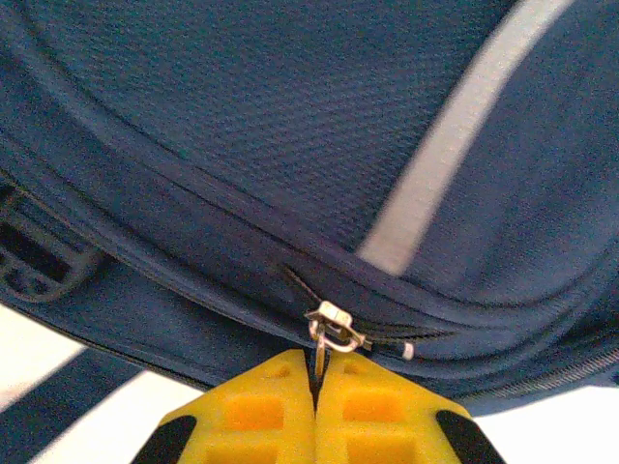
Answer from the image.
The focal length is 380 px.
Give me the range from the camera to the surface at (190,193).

about 3.0 inches

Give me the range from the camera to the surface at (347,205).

about 3.1 inches

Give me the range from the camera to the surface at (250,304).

about 3.5 inches

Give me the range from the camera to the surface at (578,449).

about 8.2 inches

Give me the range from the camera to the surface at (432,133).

about 3.1 inches

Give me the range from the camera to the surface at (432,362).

about 3.8 inches

